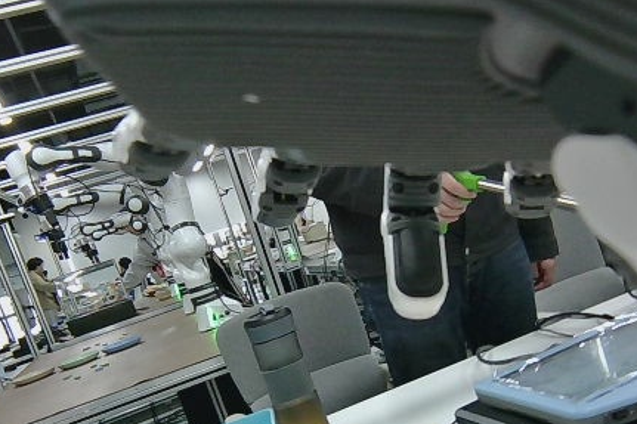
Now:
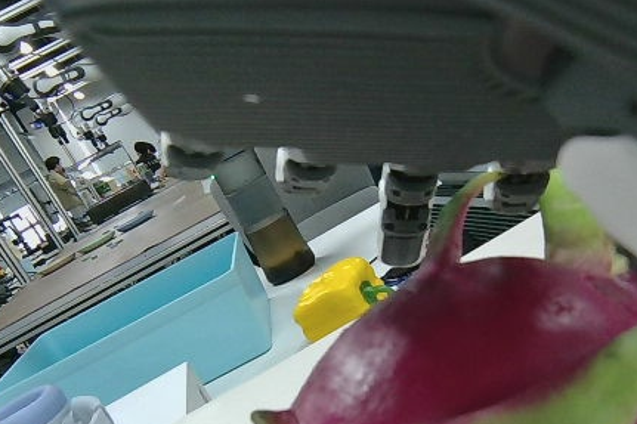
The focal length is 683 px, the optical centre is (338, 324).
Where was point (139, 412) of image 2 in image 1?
out of view
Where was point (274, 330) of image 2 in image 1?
out of view
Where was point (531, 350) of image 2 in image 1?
out of view
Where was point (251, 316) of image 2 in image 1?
out of view
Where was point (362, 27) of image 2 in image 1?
on the gripper
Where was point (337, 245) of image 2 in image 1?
out of view
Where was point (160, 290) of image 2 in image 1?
out of view
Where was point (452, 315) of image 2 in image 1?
out of view
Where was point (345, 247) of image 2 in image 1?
out of view
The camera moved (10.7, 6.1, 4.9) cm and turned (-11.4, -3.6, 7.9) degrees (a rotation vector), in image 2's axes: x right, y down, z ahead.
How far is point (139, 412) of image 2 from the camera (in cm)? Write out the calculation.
Match in image 1: out of view, so can't triangulate
Estimated depth ≈ 59.6 cm
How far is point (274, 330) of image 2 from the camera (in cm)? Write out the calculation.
Match in image 1: out of view, so can't triangulate
Estimated depth ≈ 83.1 cm
